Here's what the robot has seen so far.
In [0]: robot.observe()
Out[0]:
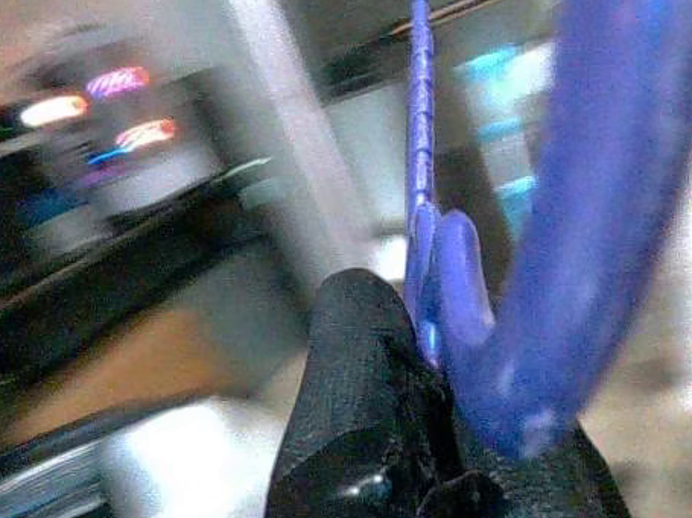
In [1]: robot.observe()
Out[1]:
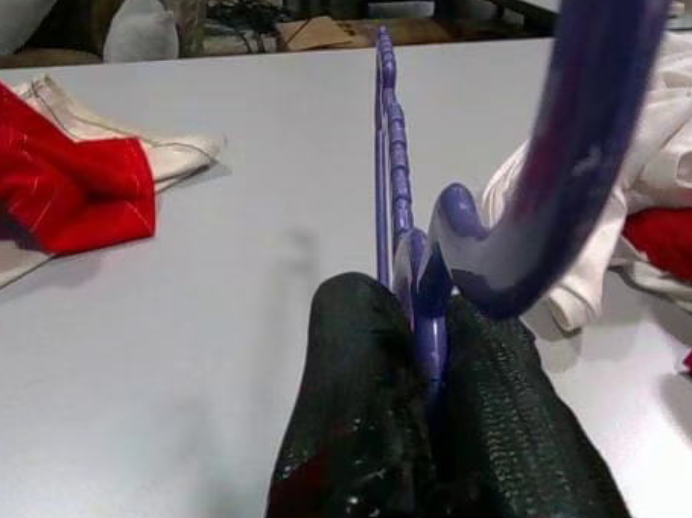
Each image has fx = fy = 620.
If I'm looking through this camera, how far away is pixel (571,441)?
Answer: 0.061 meters
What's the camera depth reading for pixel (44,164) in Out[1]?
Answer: 0.351 meters
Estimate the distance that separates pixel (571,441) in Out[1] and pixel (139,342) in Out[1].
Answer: 0.267 meters
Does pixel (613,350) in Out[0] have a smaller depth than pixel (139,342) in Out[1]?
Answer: yes
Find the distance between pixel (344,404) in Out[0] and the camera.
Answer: 0.066 meters
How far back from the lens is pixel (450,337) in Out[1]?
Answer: 0.077 meters
